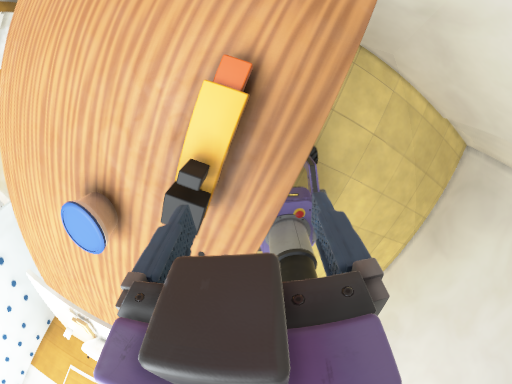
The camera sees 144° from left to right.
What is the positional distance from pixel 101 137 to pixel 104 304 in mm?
616

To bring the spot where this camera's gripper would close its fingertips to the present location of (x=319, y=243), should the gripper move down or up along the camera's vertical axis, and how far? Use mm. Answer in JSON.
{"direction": "down", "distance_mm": 18}

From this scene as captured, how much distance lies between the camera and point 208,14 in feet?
0.60

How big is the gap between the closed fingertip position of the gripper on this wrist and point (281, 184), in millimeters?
141

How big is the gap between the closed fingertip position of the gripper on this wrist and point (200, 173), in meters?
0.08

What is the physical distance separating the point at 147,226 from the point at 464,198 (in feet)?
6.20

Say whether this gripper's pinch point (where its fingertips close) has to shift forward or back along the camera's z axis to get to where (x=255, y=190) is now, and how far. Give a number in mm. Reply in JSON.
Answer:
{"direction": "forward", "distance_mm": 137}

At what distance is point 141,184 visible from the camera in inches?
11.41

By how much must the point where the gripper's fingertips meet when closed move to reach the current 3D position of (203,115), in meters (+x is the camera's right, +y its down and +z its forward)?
(-0.054, -0.101, 0.050)

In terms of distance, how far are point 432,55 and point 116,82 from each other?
1.02 meters

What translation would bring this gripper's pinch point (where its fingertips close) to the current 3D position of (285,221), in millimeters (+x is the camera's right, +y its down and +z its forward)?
(118, 97, 620)

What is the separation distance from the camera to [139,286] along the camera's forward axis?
0.228 ft

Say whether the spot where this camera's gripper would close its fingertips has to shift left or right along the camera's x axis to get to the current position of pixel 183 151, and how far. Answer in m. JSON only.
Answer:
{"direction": "left", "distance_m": 0.081}

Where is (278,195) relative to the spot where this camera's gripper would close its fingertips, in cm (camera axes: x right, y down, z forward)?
(3.7, -1.2, 14.0)

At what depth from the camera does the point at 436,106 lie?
2.823ft

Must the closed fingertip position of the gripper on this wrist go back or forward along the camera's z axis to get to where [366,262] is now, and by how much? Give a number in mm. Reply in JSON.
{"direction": "back", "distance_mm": 78}

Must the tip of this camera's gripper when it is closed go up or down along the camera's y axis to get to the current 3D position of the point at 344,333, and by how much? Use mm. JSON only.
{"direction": "down", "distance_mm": 25}

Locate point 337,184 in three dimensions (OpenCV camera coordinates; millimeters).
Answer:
(495, -46, 1168)

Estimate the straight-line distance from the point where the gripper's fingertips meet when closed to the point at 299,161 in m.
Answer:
0.14

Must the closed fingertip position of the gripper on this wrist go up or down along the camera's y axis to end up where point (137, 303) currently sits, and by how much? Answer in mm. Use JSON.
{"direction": "down", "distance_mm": 26}
